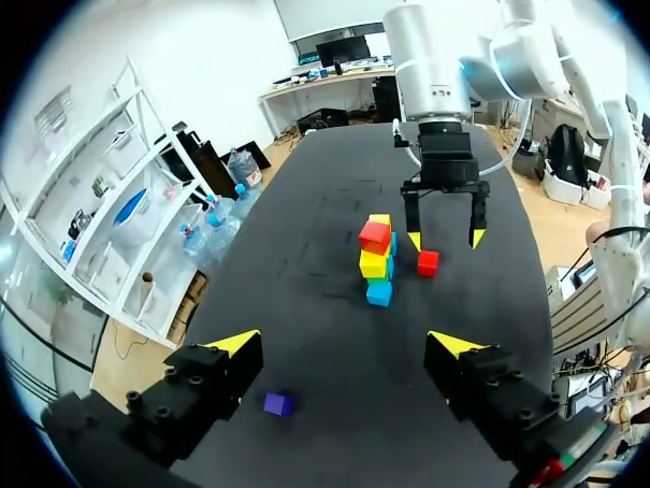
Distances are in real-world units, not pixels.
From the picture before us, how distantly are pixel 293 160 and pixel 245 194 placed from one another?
2.512ft

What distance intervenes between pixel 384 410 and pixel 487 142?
2.455ft

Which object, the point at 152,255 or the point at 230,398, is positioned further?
the point at 152,255

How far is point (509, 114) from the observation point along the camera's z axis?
1.610 m

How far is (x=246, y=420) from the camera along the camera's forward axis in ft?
0.867

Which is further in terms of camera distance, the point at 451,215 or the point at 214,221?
the point at 214,221

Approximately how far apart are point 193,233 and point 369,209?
1.285 metres

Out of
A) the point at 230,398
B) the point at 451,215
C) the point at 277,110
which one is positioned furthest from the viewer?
the point at 277,110

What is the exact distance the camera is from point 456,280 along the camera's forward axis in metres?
0.316

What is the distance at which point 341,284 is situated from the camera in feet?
1.243

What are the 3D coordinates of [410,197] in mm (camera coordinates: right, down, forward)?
(123, -69, 305)

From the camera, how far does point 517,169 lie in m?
1.314

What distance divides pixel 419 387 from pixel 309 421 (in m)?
0.162

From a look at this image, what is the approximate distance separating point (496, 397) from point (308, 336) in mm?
323

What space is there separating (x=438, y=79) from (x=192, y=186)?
1698 millimetres

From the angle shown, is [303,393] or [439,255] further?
[439,255]

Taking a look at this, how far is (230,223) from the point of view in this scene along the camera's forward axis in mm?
1275

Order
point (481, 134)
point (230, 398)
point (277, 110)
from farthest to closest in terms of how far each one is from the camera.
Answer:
point (277, 110)
point (481, 134)
point (230, 398)

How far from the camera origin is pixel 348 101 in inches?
109.10

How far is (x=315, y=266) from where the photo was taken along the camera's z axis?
419mm

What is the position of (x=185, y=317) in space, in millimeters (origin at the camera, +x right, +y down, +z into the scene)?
(-1057, 534, 1395)

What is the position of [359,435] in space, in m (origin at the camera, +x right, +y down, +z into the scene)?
(0.040, 0.255, 0.218)

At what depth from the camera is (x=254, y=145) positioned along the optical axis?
210.2 centimetres
